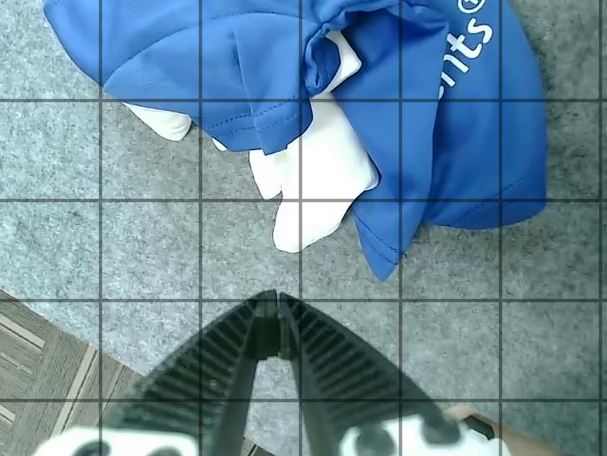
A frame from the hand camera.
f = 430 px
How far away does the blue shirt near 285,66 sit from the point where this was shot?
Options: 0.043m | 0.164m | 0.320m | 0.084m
0.164m
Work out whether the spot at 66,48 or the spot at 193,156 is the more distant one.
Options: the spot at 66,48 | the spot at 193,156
the spot at 193,156
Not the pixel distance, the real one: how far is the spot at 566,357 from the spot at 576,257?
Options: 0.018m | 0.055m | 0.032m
0.055m
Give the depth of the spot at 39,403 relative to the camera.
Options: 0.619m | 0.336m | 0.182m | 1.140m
1.140m
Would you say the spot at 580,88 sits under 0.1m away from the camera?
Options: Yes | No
No
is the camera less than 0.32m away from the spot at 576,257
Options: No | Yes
Yes
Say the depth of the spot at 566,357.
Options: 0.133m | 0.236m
0.236m
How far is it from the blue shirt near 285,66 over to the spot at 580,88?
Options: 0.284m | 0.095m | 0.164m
0.164m
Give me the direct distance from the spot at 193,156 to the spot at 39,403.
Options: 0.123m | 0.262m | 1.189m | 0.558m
1.189m
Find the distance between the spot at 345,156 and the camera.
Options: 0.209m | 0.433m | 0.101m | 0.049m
0.209m
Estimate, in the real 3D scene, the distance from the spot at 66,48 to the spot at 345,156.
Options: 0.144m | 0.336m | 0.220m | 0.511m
0.144m
